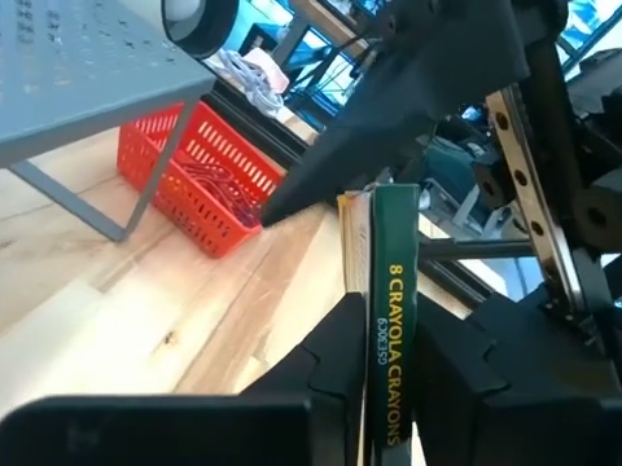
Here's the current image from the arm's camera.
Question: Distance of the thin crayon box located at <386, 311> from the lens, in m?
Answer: 0.080 meters

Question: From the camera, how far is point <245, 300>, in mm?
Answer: 368 millimeters

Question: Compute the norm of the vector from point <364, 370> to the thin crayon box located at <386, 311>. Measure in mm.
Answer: 12 millimeters

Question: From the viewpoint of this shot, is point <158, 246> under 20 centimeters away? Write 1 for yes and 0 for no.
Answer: 0

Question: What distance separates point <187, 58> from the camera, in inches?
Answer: 10.4 inches

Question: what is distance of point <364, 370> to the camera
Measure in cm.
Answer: 8.0 centimeters

